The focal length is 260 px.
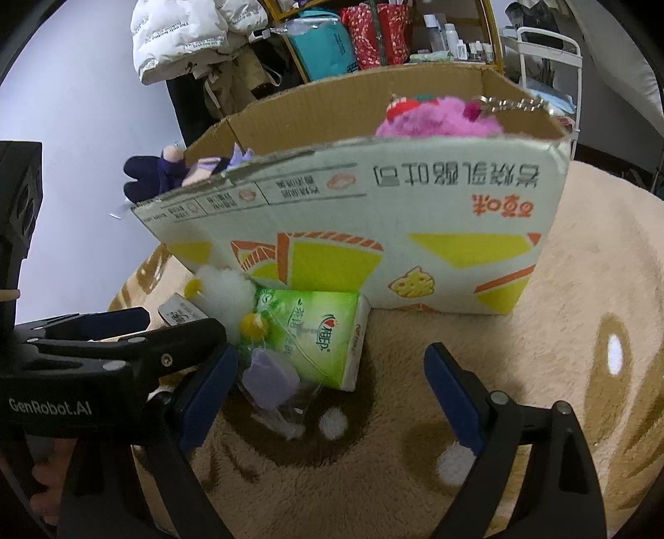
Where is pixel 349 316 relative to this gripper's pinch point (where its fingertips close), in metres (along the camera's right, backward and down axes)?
(0.009, -0.004, -0.015)

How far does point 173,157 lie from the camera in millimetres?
119

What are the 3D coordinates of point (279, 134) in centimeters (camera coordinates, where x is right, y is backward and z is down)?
(-4.9, -22.0, -13.7)

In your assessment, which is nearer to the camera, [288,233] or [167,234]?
[288,233]

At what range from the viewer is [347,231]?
0.108 metres

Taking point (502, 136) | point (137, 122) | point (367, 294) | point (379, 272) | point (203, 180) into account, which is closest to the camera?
point (502, 136)

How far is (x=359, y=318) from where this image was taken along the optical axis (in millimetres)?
141

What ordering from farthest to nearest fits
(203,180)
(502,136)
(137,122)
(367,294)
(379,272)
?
(137,122) > (367,294) > (379,272) > (203,180) > (502,136)

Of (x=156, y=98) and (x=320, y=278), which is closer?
(x=320, y=278)

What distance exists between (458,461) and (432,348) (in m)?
0.071

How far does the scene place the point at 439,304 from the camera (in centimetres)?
13.4

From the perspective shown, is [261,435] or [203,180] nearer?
[203,180]

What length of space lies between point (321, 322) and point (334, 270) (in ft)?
0.094

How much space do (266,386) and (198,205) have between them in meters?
0.099

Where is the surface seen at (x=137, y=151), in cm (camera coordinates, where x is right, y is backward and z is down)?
(-83.1, -77.6, -53.6)

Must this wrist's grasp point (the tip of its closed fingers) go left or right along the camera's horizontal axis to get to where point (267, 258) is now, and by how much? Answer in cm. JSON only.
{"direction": "left", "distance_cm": 3.7}

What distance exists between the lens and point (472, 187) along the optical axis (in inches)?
2.83

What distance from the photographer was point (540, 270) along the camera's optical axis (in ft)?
0.444

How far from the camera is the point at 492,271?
0.101m

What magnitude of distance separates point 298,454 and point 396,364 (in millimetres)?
81

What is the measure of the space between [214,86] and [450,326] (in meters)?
1.022

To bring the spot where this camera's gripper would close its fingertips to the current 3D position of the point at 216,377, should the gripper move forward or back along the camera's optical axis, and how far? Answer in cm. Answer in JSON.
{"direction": "back", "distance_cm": 4.1}

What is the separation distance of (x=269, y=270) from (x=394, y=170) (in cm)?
10.2

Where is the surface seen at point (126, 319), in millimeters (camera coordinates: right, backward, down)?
(-152, -145, 33)

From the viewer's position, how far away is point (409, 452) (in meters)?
0.108

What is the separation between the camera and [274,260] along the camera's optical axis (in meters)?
0.143

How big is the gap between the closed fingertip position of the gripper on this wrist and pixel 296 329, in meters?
0.023
